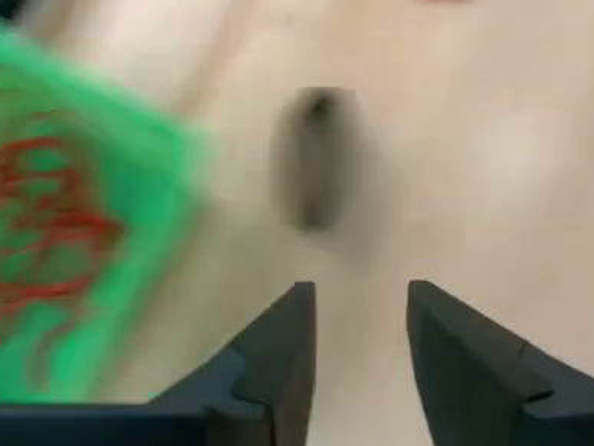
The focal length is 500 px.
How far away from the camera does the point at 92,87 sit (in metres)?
0.16

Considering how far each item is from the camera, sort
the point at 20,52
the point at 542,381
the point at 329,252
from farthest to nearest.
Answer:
the point at 329,252
the point at 20,52
the point at 542,381

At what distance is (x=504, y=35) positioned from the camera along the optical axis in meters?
0.20

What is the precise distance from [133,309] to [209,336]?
33 millimetres

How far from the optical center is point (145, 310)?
20.6 centimetres

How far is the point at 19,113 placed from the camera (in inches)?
8.31

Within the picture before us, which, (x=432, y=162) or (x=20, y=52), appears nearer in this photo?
(x=20, y=52)

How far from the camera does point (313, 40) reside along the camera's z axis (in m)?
0.21

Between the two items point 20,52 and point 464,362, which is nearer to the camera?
point 464,362

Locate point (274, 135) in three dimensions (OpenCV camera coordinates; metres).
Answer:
(-0.009, -0.037, 0.210)

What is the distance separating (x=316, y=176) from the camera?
0.674 feet

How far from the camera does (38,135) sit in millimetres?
213

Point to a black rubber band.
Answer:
(316, 155)

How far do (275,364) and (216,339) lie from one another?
0.459 ft

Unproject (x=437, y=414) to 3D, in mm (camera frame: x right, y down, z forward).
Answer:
(25, 34, 85)

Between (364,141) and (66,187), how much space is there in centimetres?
12.7

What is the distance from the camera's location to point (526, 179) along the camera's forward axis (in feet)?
0.65

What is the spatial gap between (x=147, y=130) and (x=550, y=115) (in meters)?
0.16
